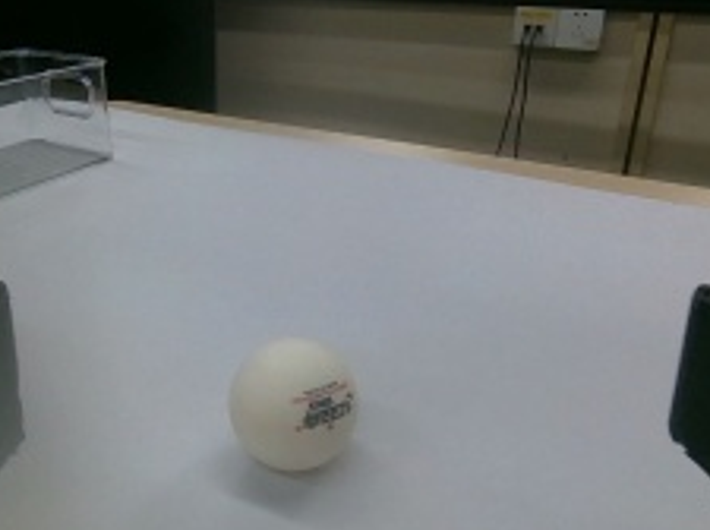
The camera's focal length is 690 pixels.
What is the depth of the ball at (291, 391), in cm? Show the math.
True size ≈ 3.9 cm
Endpoints: (291, 339), (291, 471)
Size in the image = 471 - 339 = 132 px
Distance from the camera = focal length · true size / size in the image = 690 · 3.9 / 132 = 20.4 cm
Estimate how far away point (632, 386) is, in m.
0.252
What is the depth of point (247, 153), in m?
0.523
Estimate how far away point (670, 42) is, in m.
1.344
